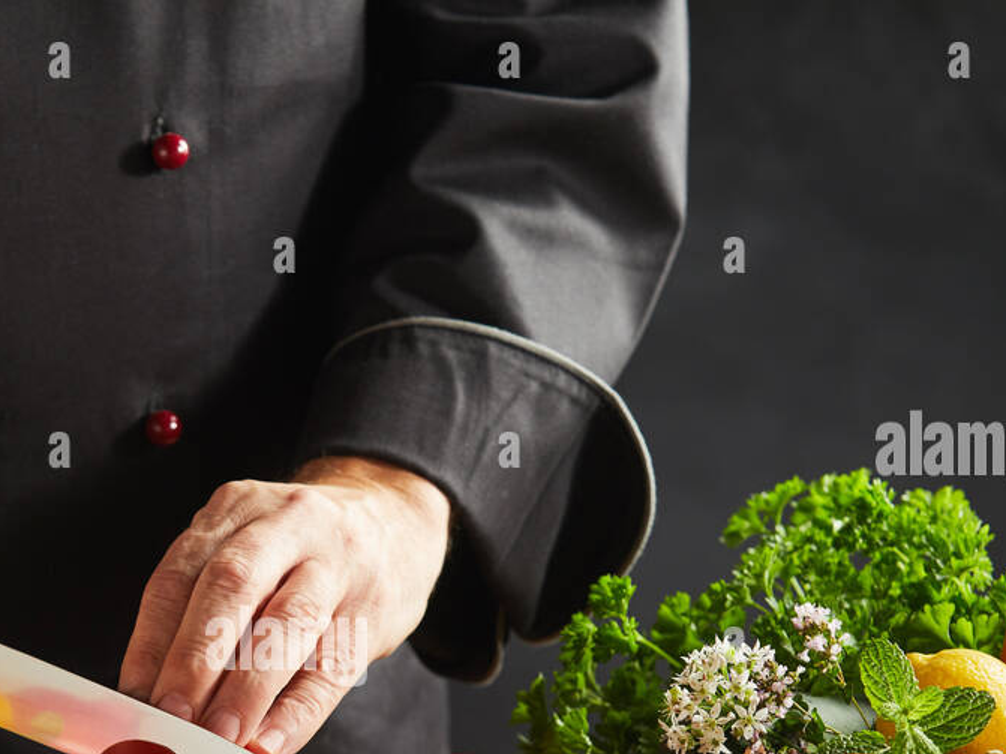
How do the kitchen knife and the parsley bunch at (760, 595) compare, which is closer to the camera?

the kitchen knife

Can you estimate how far the parsley bunch at (760, 595) is from the kitchen knife at (111, 724)?

approx. 34.9 cm

